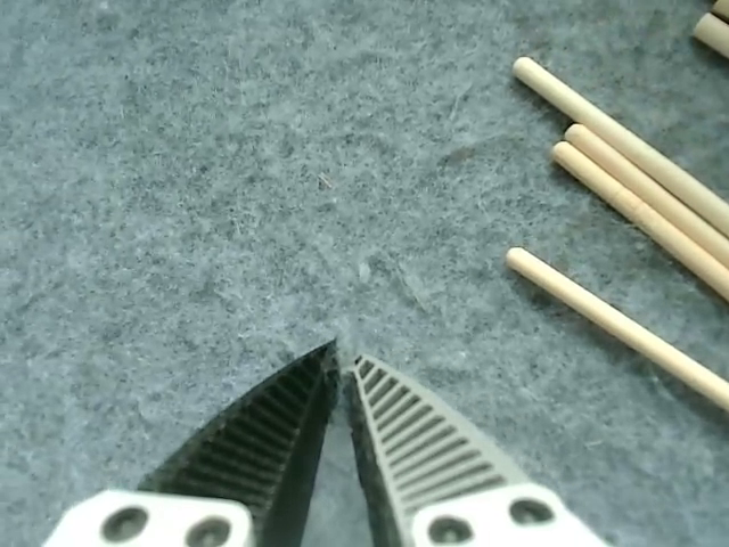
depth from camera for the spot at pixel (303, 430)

about 10.3cm

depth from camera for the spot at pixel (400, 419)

about 10.3cm

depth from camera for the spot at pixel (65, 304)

about 16.4cm

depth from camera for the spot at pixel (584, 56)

about 14.2cm

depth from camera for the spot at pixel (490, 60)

about 14.7cm

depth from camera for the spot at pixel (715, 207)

about 12.7cm

